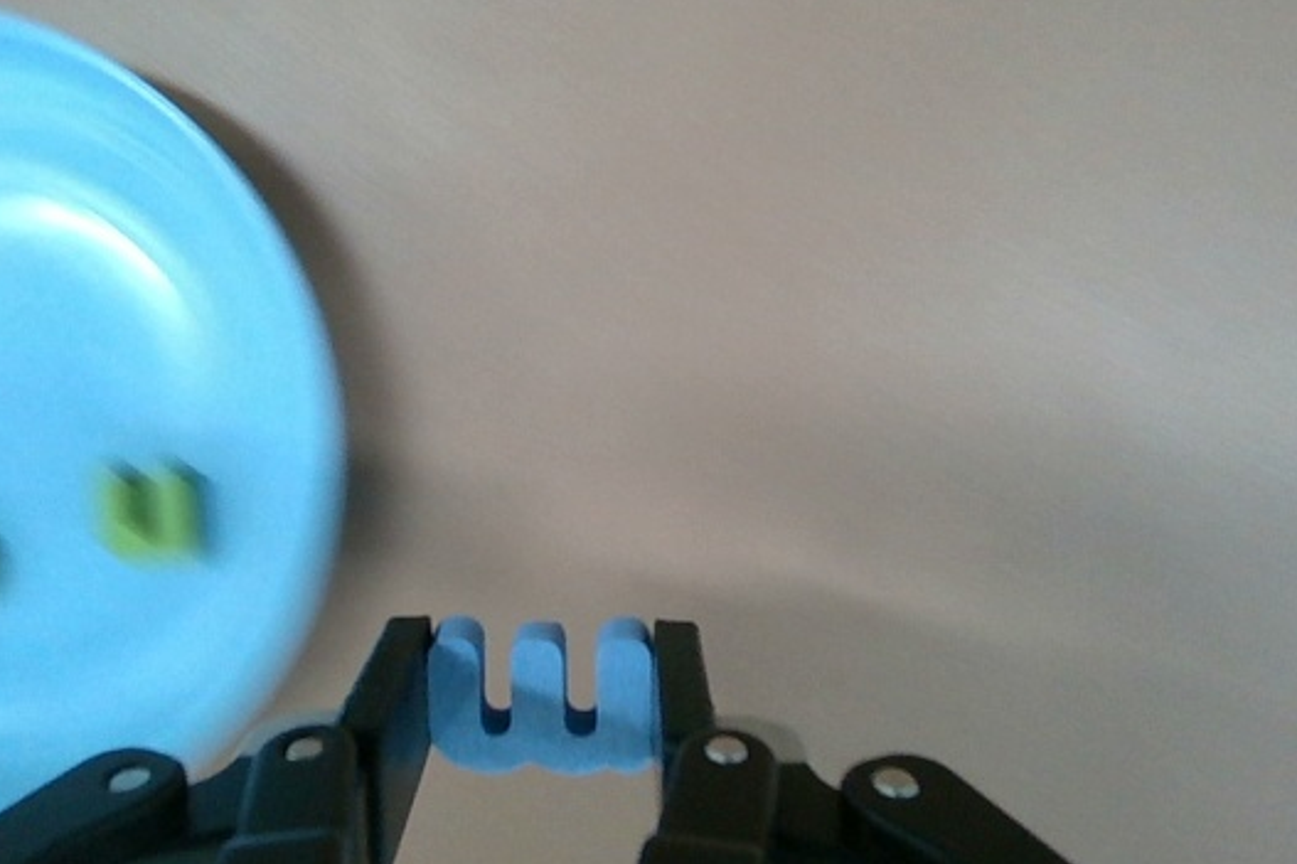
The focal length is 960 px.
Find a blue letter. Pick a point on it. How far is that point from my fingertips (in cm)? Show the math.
Where the fingertips would meet: pixel (538, 708), depth: about 16.4 cm
Blue letter: pixel (542, 700), depth: about 14.7 cm
Ahead = object depth - fingertip depth = 14.7 - 16.4 = -1.7 cm
Right of the fingertips: about 0.2 cm
Down from the fingertips: about -0.8 cm
Straight-line distance = sqrt(ahead^2 + right^2 + down^2) = sqrt((-1.7)^2 + 0.2^2 + (-0.8)^2) = 1.9 cm
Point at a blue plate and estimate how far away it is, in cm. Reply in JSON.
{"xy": [50, 166], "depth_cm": 24.0}
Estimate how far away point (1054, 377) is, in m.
0.232
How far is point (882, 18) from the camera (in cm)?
22.9
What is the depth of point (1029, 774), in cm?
24.0
